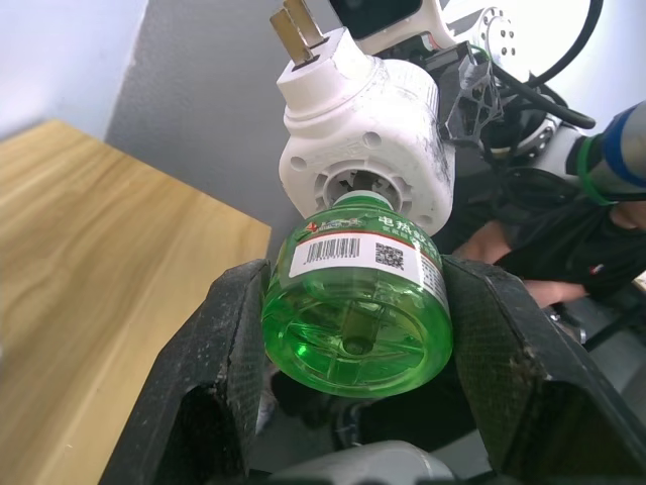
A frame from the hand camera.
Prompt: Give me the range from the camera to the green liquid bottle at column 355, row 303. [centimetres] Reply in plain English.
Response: Relative to the camera, the green liquid bottle at column 355, row 303 sits at a depth of 8 cm.

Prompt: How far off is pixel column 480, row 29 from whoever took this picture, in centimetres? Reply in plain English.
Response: The range from the camera to pixel column 480, row 29 is 24 cm.

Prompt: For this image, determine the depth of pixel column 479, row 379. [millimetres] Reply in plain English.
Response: Measured from the camera, pixel column 479, row 379 is 74 mm away.

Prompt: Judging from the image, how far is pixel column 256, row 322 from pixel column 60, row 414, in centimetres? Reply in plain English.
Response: The direct distance between pixel column 256, row 322 and pixel column 60, row 414 works out to 26 cm.

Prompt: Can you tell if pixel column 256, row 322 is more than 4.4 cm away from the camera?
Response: yep

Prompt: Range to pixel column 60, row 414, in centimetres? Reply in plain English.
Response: The distance from the camera to pixel column 60, row 414 is 27 cm.

